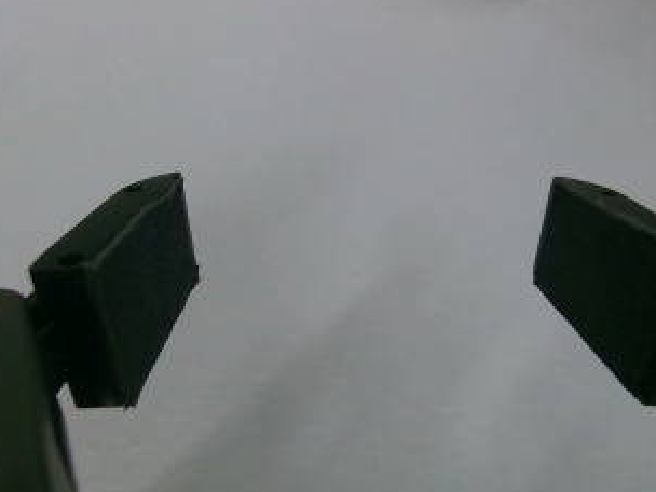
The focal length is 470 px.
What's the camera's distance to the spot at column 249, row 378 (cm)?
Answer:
Roughly 15 centimeters
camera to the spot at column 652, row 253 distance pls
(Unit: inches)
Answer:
Roughly 3 inches
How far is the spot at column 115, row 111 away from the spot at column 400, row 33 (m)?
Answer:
Roughly 0.14 meters
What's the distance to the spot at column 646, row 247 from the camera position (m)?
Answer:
Roughly 0.08 meters
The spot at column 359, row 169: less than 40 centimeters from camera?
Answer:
Yes
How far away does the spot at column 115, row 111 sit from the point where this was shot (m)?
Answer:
Roughly 0.21 meters
